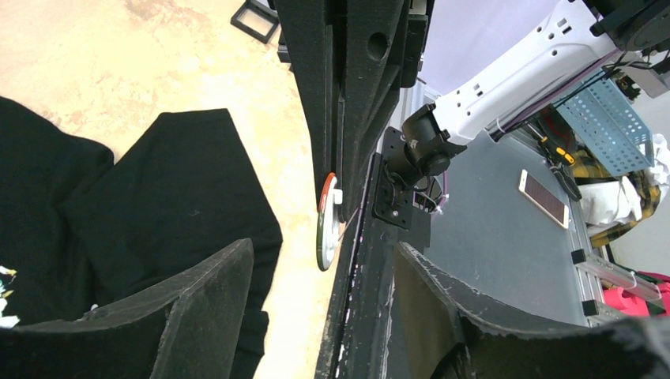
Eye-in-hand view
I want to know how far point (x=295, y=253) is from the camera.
45.4 cm.
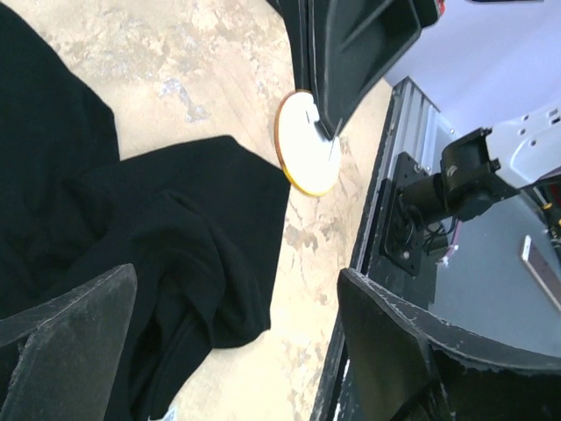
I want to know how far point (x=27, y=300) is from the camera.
24.4 cm.
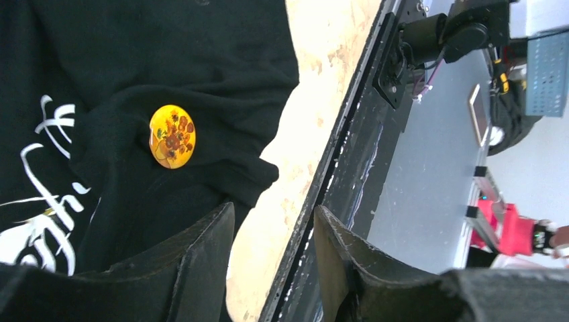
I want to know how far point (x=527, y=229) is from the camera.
84.3 cm.
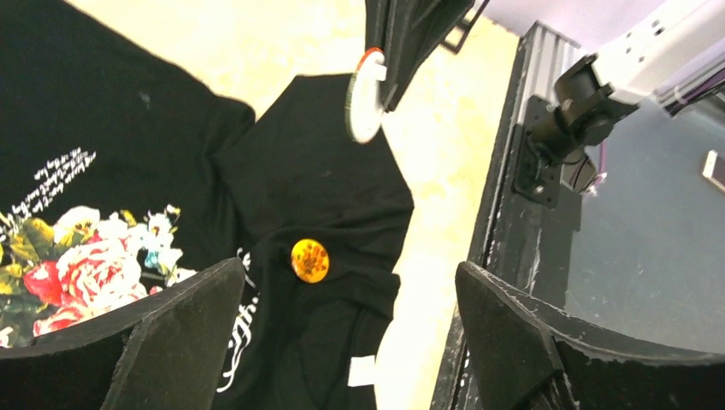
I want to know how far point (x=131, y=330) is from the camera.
7.7 cm.
